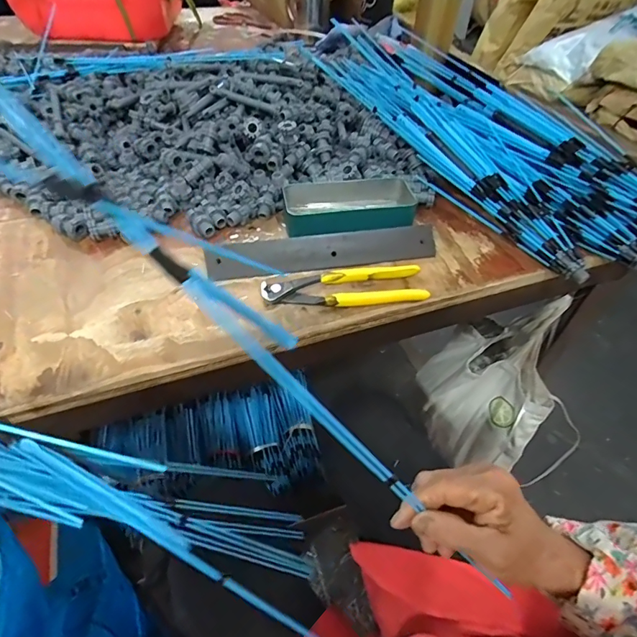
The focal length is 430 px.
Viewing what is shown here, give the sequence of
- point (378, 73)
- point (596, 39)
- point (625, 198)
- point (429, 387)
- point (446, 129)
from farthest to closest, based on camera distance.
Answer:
point (596, 39) → point (429, 387) → point (378, 73) → point (446, 129) → point (625, 198)

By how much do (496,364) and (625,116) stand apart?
6.371 feet

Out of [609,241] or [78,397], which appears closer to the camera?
[78,397]

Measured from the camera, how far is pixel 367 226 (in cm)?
50.5

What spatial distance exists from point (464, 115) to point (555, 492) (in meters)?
1.002

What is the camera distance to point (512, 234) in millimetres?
489

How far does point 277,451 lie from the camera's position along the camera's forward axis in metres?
1.062

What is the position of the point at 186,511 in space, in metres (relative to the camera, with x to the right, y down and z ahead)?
(-0.115, 0.168, 0.372)

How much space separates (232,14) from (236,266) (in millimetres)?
1001

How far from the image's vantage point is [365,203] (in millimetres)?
554

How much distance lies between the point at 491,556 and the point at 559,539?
0.222 ft

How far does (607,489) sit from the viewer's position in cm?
112.6

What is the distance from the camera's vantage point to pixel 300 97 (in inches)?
24.77

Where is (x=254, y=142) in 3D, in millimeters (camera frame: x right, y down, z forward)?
(-82, -223, 540)

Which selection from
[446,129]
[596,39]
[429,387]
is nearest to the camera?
[446,129]

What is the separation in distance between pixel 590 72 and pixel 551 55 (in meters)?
0.196

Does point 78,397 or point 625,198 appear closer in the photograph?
point 78,397

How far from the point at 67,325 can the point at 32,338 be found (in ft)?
0.098

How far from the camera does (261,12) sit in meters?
1.159

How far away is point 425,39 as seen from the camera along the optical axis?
704 millimetres

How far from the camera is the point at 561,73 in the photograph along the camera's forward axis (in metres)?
2.048

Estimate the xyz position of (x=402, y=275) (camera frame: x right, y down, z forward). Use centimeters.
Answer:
(8.9, -4.6, 44.8)

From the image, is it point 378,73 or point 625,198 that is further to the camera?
point 378,73
